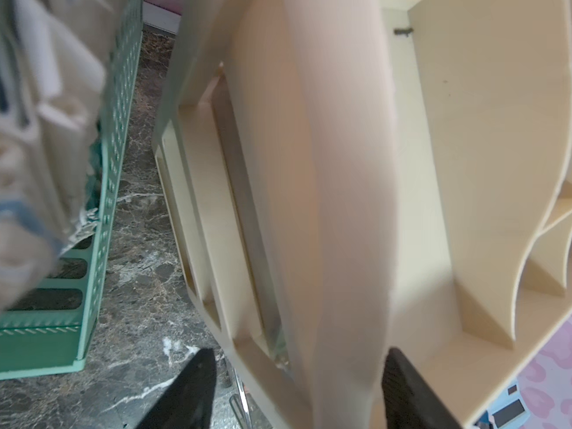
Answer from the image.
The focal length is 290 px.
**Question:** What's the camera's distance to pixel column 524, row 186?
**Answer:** approx. 107 mm

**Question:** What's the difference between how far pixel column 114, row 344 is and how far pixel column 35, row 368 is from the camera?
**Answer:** approx. 97 mm

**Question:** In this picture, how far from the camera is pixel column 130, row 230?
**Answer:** approx. 284 mm

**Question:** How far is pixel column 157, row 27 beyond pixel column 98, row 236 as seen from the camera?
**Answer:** approx. 94 mm

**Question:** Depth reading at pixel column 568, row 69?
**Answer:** approx. 88 mm

